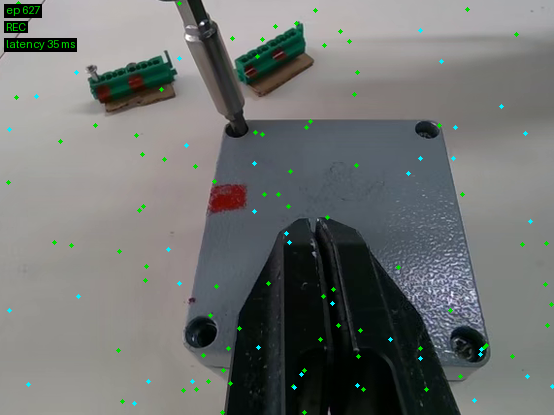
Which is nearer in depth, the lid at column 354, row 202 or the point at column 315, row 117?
The lid at column 354, row 202.
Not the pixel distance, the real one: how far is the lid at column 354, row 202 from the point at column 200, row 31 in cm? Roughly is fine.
6 cm.
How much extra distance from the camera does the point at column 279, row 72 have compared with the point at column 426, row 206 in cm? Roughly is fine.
12 cm.
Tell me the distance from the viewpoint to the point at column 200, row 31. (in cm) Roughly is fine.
9 cm.
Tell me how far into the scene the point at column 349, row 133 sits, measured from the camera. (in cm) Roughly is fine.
12 cm.
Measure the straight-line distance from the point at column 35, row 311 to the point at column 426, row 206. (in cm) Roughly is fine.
16 cm.
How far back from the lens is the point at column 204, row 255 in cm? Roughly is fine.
10 cm.
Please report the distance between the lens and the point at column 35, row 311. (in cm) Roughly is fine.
16 cm.
